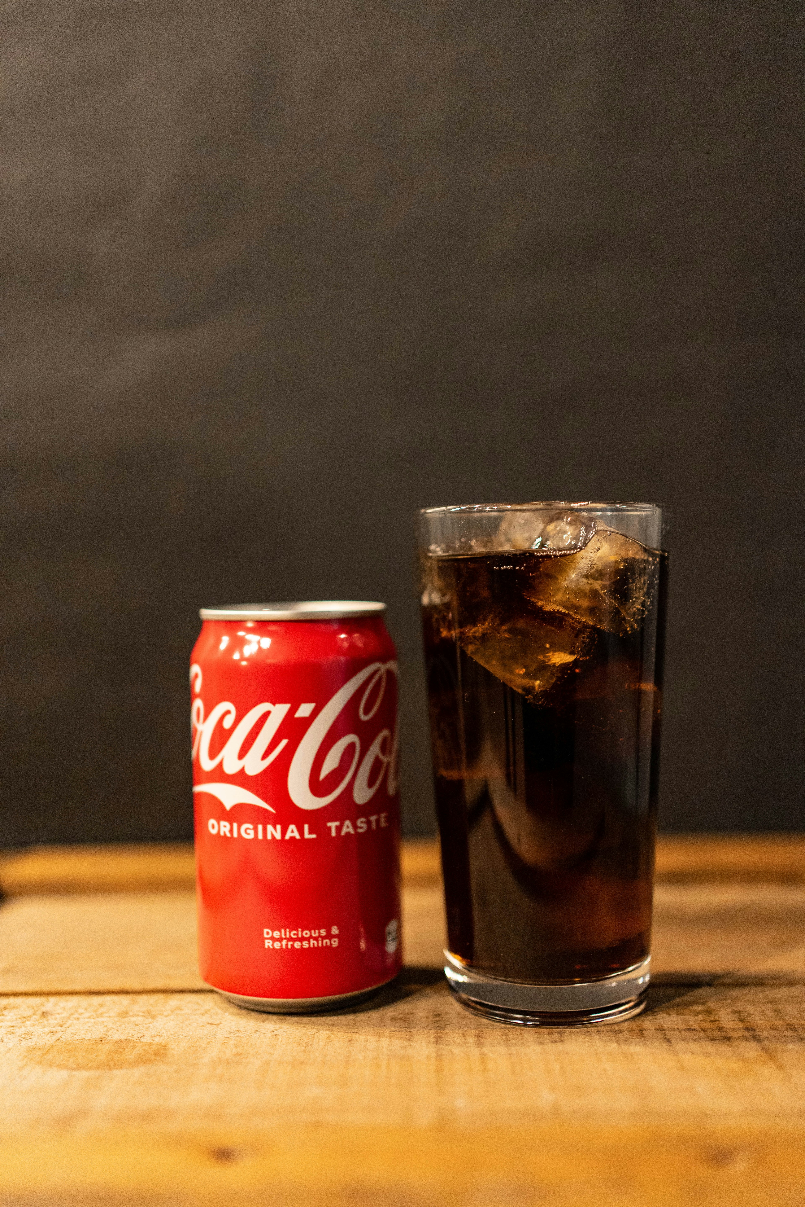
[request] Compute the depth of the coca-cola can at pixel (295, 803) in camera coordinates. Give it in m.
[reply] 0.393 meters
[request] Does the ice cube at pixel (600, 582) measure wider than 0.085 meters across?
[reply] no
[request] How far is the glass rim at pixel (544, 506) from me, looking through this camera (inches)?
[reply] 15.0 inches
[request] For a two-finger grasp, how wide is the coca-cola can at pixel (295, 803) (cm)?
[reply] 6.1 centimeters
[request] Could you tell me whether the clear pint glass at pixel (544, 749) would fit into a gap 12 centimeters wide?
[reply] yes
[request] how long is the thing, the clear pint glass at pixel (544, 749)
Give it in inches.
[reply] 6.1 inches
